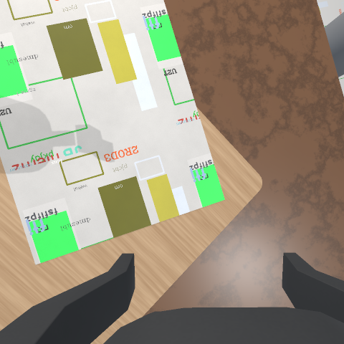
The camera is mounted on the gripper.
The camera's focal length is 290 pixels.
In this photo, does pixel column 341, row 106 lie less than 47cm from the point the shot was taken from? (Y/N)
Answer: Y
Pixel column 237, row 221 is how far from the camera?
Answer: approximately 32.9cm
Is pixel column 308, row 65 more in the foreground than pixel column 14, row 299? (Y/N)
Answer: N
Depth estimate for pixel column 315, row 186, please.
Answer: approximately 34.4cm
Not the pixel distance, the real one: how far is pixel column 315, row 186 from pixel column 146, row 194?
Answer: approximately 20.6cm
